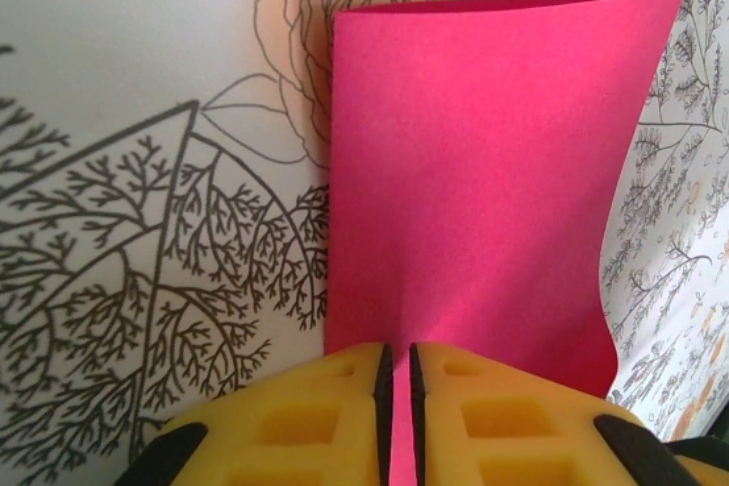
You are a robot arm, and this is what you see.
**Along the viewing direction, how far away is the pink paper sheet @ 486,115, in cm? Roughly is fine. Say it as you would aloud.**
Nine centimetres.

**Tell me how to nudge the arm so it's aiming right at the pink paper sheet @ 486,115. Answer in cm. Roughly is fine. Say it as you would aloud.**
Right: one centimetre / up: four centimetres.

